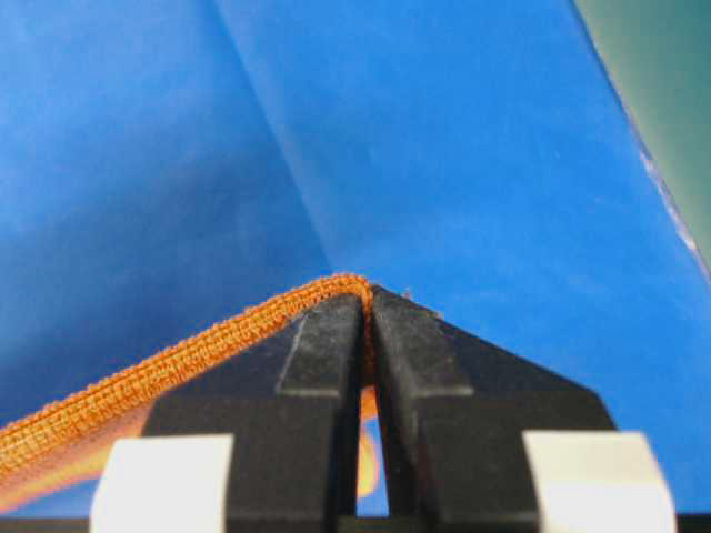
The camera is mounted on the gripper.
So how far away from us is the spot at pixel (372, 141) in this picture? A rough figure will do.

0.35 m

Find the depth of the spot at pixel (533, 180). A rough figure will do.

0.36 m

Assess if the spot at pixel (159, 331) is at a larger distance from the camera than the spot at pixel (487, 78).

No

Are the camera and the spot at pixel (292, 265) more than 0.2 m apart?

Yes

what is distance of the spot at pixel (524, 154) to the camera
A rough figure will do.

0.36 m

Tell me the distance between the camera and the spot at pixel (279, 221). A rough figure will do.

0.33 m

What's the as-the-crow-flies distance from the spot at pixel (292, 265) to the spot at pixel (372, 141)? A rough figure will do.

0.07 m

